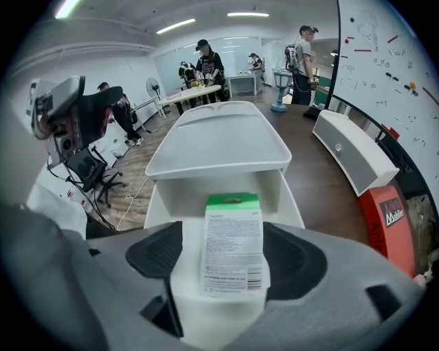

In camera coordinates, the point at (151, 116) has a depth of 330.2 cm.
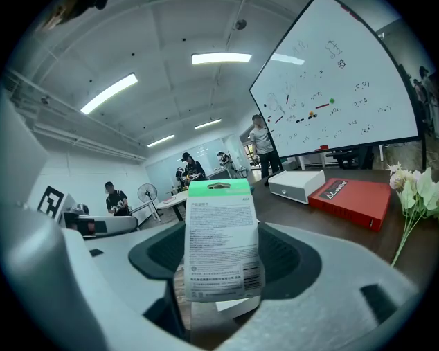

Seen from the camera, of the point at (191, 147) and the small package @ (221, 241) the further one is the point at (191, 147).
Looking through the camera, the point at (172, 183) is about 481.0 cm away.
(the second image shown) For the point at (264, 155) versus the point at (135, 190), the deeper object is the point at (135, 190).
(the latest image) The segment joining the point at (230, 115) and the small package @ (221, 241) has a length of 615.8 cm.
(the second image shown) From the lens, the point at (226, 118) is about 518.5 cm away.
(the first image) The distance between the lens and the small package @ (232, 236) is 11.1 cm.
